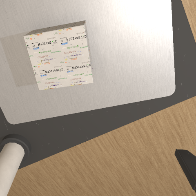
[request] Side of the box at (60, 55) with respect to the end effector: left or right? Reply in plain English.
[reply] Relative to the end effector, the box at (60, 55) falls on the left.
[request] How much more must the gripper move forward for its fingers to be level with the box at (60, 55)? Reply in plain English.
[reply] The approach-axis offset between the TCP and the box at (60, 55) is 11.1in.
